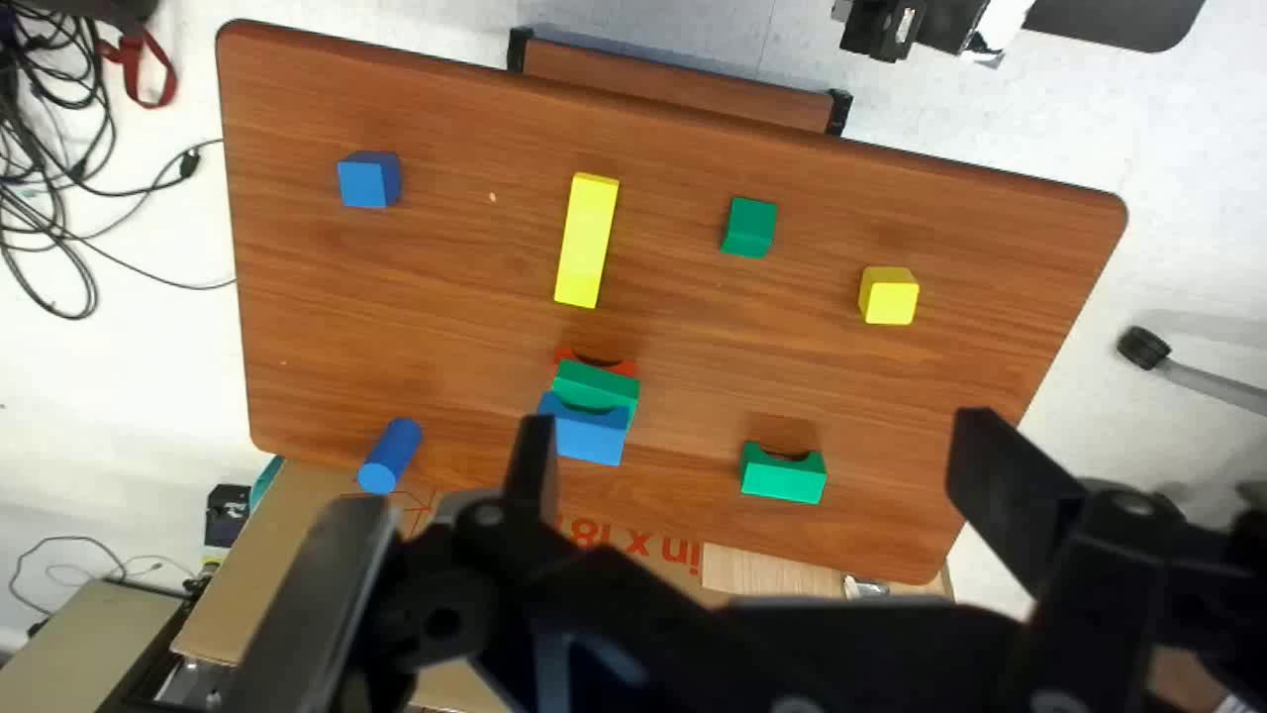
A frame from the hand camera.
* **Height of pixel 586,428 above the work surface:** 86 millimetres
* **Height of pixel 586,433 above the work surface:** 87 millimetres
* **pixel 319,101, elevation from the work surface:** 0 millimetres
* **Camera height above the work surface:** 469 millimetres
